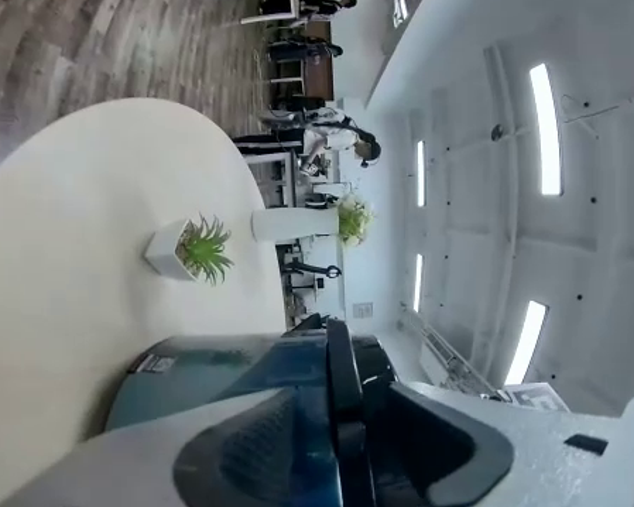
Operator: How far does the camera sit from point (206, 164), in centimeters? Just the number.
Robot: 34
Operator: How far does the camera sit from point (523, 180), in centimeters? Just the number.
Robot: 210
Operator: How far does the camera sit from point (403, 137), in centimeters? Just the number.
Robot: 484
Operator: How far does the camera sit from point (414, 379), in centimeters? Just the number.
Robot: 365
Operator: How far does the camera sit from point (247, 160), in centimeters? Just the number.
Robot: 178
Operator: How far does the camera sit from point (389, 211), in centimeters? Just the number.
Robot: 514
